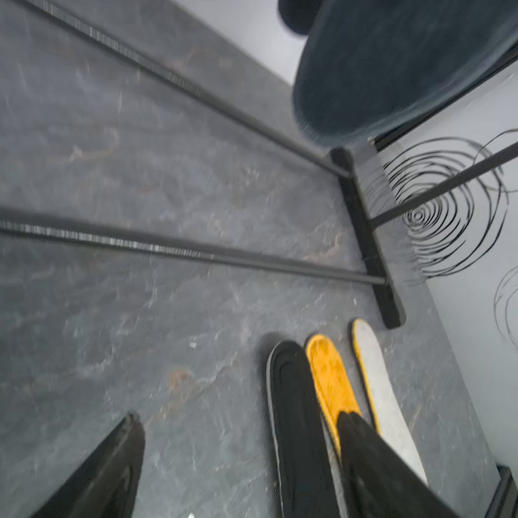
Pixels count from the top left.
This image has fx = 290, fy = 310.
The gap between the jaw tips and the fuzzy orange insole at [337, 399] is about 25.1 centimetres.
